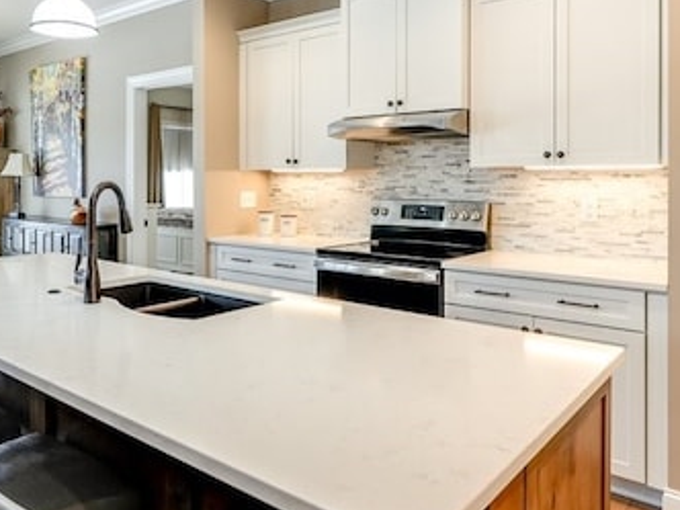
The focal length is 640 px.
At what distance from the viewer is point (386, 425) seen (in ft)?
3.68

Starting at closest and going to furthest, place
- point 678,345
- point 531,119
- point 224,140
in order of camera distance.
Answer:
point 678,345 → point 531,119 → point 224,140

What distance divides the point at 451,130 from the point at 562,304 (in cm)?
102

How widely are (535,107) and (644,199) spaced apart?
2.16ft

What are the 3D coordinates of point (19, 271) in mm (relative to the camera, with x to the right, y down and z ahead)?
(-1347, 72, 2534)

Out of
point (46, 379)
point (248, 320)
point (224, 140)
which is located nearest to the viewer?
point (46, 379)

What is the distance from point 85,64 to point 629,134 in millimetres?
4258

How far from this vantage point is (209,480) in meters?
1.40

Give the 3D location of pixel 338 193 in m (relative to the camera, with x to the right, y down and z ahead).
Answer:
(-0.02, -0.41, 4.23)

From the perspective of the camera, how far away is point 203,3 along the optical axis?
397 centimetres

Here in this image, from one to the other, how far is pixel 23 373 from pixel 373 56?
276 centimetres

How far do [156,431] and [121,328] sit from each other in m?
0.70

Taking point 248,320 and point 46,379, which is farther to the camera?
point 248,320

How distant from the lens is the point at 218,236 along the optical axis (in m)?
4.18

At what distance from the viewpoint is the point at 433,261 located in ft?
10.5

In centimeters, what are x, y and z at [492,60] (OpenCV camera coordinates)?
(75, -99, 326)

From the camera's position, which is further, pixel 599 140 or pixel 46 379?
pixel 599 140

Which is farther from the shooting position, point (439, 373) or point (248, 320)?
point (248, 320)

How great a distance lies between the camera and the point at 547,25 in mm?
3066

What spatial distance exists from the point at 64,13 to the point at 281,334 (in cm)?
150

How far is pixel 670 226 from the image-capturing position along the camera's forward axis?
8.64 feet

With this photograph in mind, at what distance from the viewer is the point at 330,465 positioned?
0.96 m

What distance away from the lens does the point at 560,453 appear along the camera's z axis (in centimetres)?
136
